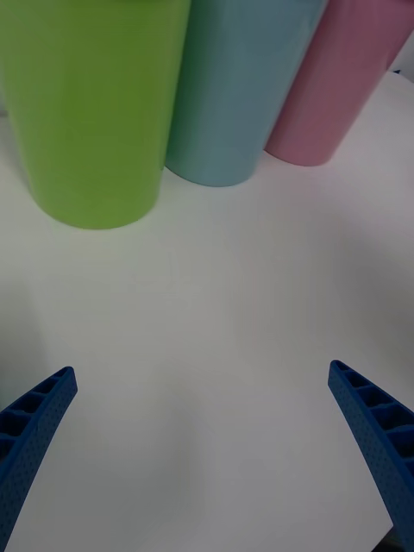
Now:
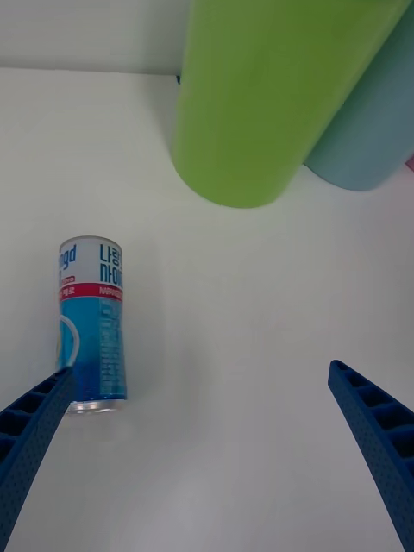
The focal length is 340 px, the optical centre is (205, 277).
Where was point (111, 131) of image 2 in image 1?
out of view
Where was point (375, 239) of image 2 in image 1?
[249, 223]
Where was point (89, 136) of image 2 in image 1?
out of view
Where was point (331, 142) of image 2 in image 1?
[183, 143]
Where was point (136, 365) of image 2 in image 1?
hidden
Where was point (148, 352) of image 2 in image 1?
hidden
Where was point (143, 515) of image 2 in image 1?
out of view
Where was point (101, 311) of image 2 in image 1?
out of view
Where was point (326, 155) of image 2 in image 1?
[183, 156]
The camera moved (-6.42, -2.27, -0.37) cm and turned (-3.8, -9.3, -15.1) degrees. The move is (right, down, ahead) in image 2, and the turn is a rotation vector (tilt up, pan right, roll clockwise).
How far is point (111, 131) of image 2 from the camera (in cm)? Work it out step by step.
Same point in image 1: out of view, so can't triangulate
Depth ≈ 40.5 cm
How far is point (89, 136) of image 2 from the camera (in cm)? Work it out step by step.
Same point in image 1: out of view, so can't triangulate
Depth ≈ 39.5 cm
